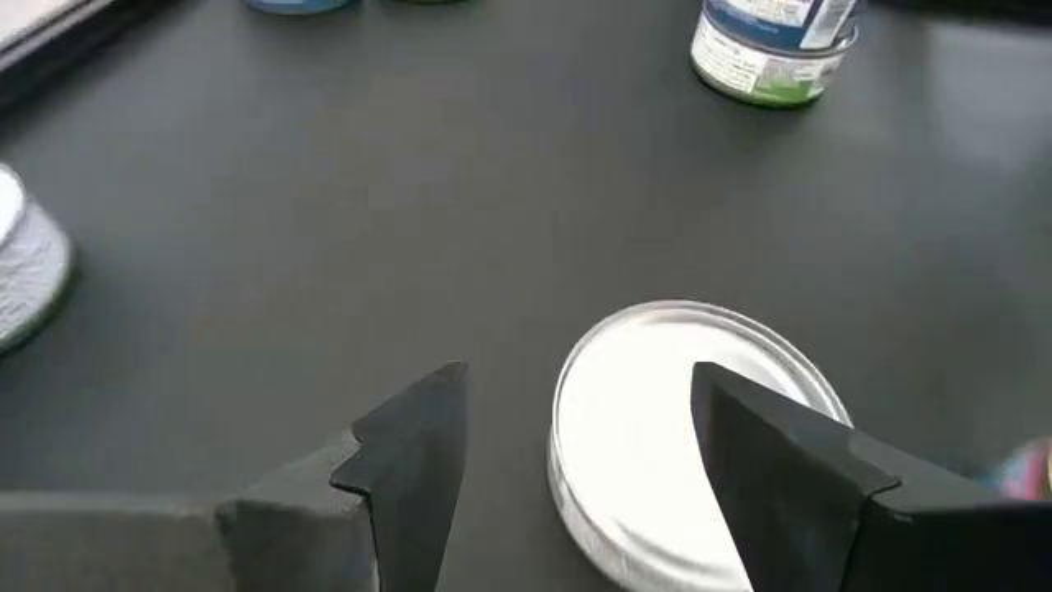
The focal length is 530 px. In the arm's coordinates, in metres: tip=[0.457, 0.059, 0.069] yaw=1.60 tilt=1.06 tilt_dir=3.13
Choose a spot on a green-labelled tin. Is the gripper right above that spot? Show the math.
Green-labelled tin: at (768, 76)
Going straight down, the gripper lands at: (561, 463)
Offset right in the image ≈ 0.123 m
Offset up in the image ≈ 0.226 m
Image right, in the arm's axes = (cos(yaw), sin(yaw)) = (cos(1.60), sin(1.60)) = (-0.029, 1.000)
Image up, in the arm's axes = (-sin(yaw), cos(yaw)) = (-1.000, -0.029)
Move = offset right × image right + offset up × image up = 0.123 × (-0.029, 1.000) + 0.226 × (-1.000, -0.029) = (-0.230, 0.116) m
Goal = tip + move = (0.457, 0.059) + (-0.230, 0.116) = (0.227, 0.175) m
Distance to move = √((-0.230)² + 0.116²) = 0.258 m
Lined up (within 0.02 m)? 0.258 ≥ 0.02, so no
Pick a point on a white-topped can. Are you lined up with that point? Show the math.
White-topped can: at (636, 504)
Going straight down, the gripper lands at: (561, 463)
Offset right in the image ≈ 0.019 m
Offset up in the image ≈ -0.010 m
Image right, in the arm's axes = (cos(yaw), sin(yaw)) = (cos(1.60), sin(1.60)) = (-0.029, 1.000)
Image up, in the arm's axes = (-sin(yaw), cos(yaw)) = (-1.000, -0.029)
Move = offset right × image right + offset up × image up = 0.019 × (-0.029, 1.000) + (-0.010) × (-1.000, -0.029) = (0.009, 0.019) m
Goal = tip + move = (0.457, 0.059) + (0.009, 0.019) = (0.466, 0.078) m
Distance to move = √(0.009² + 0.019²) = 0.021 m
Lined up (within 0.02 m)? 0.021 ≥ 0.02, so no
